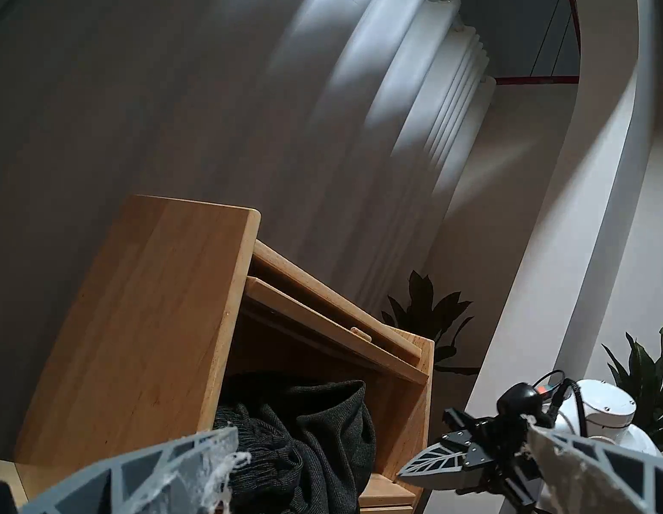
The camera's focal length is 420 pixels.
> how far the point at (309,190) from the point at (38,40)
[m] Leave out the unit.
0.88
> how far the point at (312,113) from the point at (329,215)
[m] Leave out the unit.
0.37
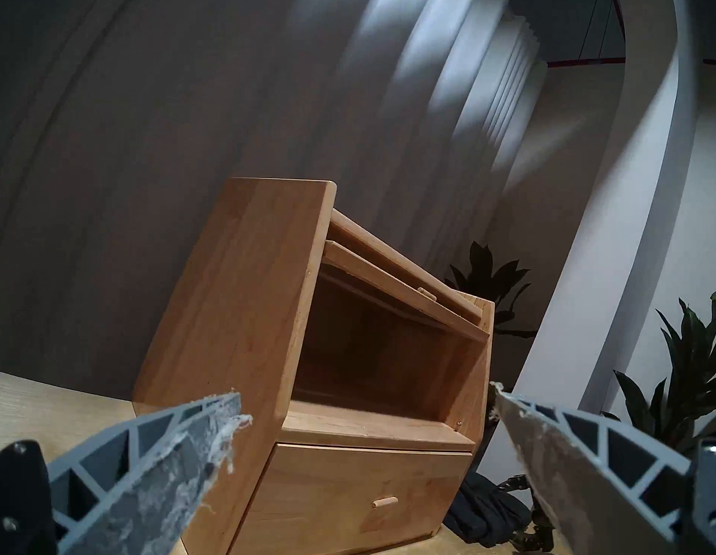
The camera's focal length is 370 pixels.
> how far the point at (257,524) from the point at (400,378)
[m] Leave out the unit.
0.41
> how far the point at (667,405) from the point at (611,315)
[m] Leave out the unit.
0.46
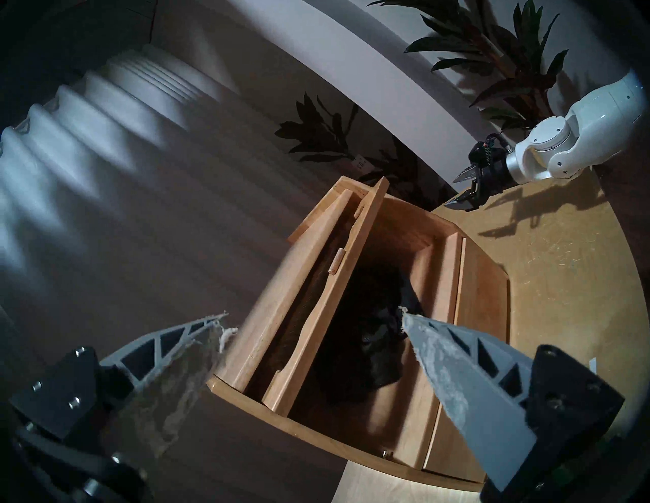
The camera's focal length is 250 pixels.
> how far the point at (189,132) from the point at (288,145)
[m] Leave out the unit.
0.63
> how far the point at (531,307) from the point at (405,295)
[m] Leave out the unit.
0.23
